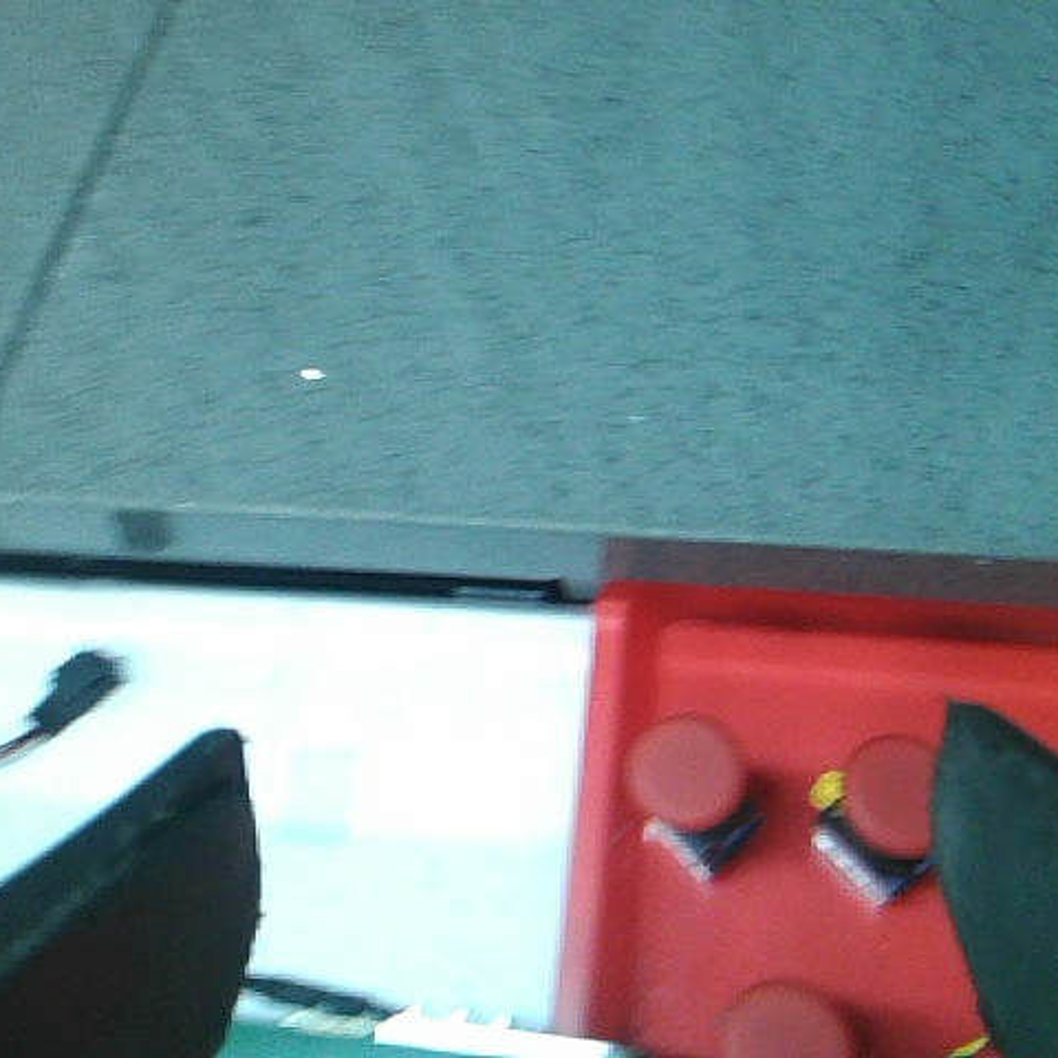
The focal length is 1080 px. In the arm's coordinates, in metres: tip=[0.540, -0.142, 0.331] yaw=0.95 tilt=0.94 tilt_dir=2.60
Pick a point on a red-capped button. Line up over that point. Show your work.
Red-capped button: at (779, 1019)
Where the gripper would land: (703, 1048)
Offset right in the picture ~ 0.022 m
Offset up in the picture ~ 0.009 m
Picture right, in the arm's axes = (cos(yaw), sin(yaw)) = (cos(0.95), sin(0.95)) = (0.582, 0.813)
Picture up, in the arm's axes = (-sin(yaw), cos(yaw)) = (-0.813, 0.582)
Move = offset right * picture right + offset up * picture up = 0.022 * (0.582, 0.813) + 0.009 * (-0.813, 0.582) = (0.005, 0.023) m
Target = tip + move = (0.540, -0.142) + (0.005, 0.023) = (0.545, -0.119) m
Length of the move = sqrt(0.005**2 + 0.023**2) = 0.024 m
Lined up before moving (within 0.02 m)? 0.024 >= 0.02, so no
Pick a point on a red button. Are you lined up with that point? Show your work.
Red button: at (686, 770)
Where the gripper would land: (703, 1048)
Offset right in the picture ~ 0.000 m
Offset up in the picture ~ 0.080 m
Picture right, in the arm's axes = (cos(yaw), sin(yaw)) = (cos(0.95), sin(0.95)) = (0.582, 0.813)
Picture up, in the arm's axes = (-sin(yaw), cos(yaw)) = (-0.813, 0.582)
Move = offset right * picture right + offset up * picture up = 0.000 * (0.582, 0.813) + 0.080 * (-0.813, 0.582) = (-0.065, 0.047) m
Target = tip + move = (0.540, -0.142) + (-0.065, 0.047) = (0.475, -0.095) m
Length of the move = sqrt((-0.065)**2 + 0.047**2) = 0.080 m
Lined up (within 0.02 m)? 0.080 >= 0.02, so no
